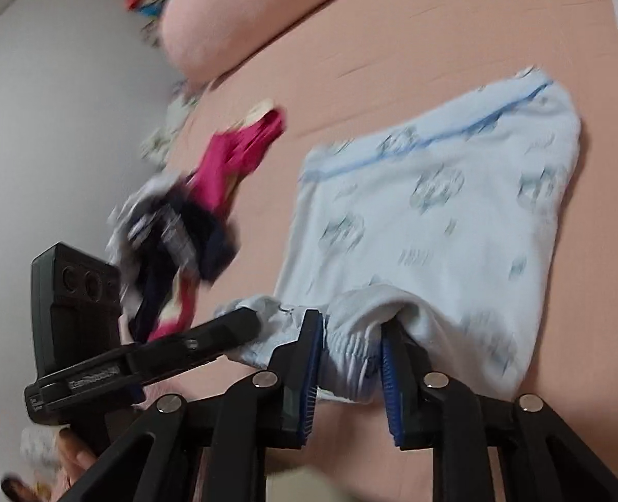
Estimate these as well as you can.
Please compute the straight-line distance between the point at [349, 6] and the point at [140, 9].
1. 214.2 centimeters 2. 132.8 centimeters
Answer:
1.
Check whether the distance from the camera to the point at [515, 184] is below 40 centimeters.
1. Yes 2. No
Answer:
1.
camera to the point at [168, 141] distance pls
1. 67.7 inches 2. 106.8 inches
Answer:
1.
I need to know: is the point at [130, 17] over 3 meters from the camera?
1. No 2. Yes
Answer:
1.
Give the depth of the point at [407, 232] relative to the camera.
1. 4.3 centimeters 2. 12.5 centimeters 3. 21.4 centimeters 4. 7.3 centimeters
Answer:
3.
